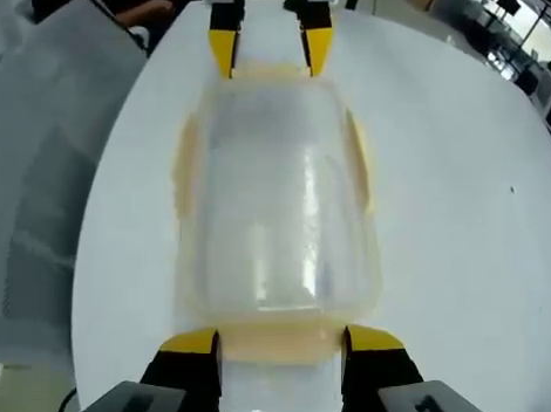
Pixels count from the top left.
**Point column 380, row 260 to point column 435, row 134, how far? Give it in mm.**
219 millimetres

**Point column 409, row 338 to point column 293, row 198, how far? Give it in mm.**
171 millimetres

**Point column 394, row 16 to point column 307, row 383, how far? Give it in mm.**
3521 millimetres

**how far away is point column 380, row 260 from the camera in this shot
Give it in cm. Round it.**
Looks like 21 centimetres.

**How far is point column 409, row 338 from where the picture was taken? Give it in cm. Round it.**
I'd say 18 centimetres.

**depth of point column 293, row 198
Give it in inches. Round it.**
Around 7 inches.

